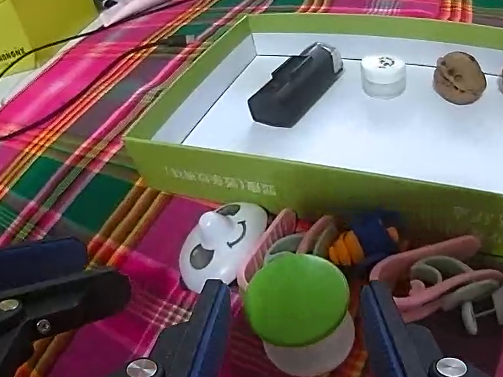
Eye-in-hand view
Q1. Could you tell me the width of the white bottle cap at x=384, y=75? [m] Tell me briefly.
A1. Maybe 0.026 metres.

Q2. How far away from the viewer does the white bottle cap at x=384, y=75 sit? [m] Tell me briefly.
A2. Roughly 0.223 metres.

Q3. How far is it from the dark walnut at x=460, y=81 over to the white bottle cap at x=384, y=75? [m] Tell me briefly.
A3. approx 0.044 metres

